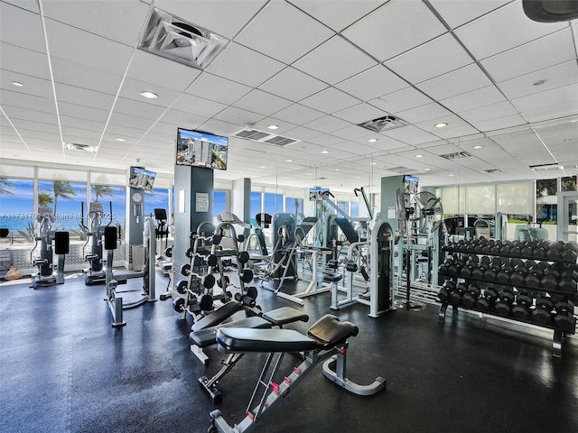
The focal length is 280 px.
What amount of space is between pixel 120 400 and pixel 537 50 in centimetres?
453

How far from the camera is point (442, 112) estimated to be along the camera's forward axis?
12.7 feet

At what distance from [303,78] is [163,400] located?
3.25 metres

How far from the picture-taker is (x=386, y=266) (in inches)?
177

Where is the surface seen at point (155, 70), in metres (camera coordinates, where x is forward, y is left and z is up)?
(2.82, 1.34, 1.47)

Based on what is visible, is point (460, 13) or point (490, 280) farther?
point (490, 280)

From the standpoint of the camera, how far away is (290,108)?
3.78 m

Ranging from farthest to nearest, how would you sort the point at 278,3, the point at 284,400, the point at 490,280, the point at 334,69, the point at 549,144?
the point at 549,144, the point at 490,280, the point at 334,69, the point at 284,400, the point at 278,3

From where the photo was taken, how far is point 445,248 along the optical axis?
4242 millimetres

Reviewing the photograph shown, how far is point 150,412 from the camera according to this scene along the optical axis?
213cm

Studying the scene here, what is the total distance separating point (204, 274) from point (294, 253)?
8.55 ft

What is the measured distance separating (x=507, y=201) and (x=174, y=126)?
1084 cm

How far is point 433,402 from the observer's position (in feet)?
7.51

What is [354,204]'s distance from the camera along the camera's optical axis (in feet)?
47.7

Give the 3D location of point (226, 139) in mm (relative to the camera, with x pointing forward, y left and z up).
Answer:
(5059, 1136, 1398)

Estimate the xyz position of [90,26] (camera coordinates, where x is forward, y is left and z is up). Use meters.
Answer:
(2.14, 1.52, 1.46)

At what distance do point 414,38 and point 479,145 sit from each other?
4196mm

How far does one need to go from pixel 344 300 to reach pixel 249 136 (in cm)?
341

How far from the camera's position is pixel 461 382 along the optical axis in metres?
2.59

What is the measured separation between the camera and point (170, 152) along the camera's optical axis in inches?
252

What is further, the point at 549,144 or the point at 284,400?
the point at 549,144

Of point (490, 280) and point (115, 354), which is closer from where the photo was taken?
point (115, 354)

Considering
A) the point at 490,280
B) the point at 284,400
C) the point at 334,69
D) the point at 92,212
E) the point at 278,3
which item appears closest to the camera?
the point at 278,3
